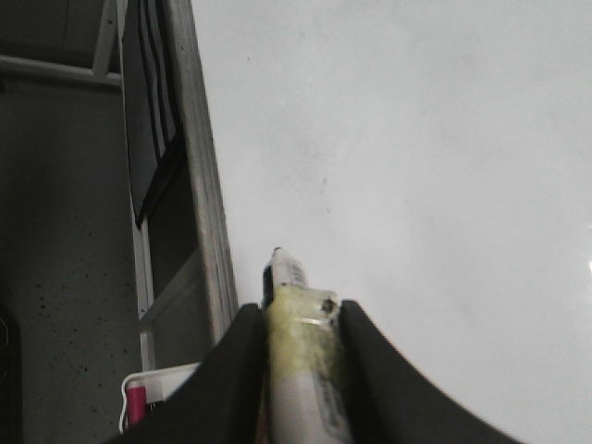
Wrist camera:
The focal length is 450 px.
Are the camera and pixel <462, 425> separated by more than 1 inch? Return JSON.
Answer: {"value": true}
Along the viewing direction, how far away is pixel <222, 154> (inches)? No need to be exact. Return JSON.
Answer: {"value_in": 13}
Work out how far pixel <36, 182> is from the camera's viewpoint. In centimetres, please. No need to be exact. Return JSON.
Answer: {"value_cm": 111}
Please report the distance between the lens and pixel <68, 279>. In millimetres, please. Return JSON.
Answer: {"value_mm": 1042}
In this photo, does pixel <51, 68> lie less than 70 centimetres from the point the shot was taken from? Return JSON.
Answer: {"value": false}
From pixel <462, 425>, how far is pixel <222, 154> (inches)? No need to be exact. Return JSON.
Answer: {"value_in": 11}
